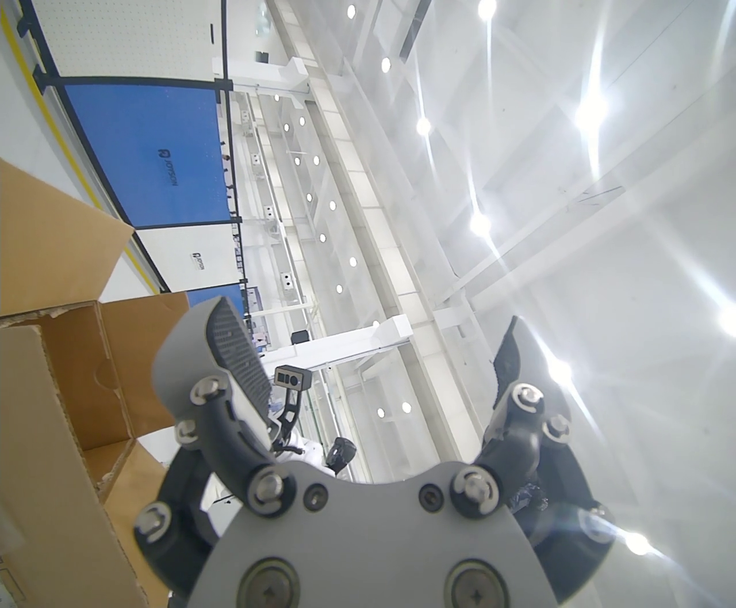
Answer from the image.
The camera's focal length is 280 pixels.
Q: Pixel column 362, row 183 or pixel column 591, row 396, which one's closer? Answer in a sentence.
A: That's pixel column 591, row 396.
Q: Pixel column 536, row 255 or pixel column 174, row 213, which one's closer? Answer in a sentence.
A: That's pixel column 174, row 213.
Q: Pixel column 648, row 470 or pixel column 471, row 35, which one's closer? Answer in a sentence.
A: That's pixel column 648, row 470.
Q: What is the true 3D distance from pixel column 174, row 213 to pixel column 362, row 183, in feet? Roughly is fine. Answer in a sentence.
A: My estimate is 25 feet.
Q: Depth estimate for pixel column 184, row 108, please. [feet] Roughly is fine. Answer in a sentence.
A: The depth is 6 feet.
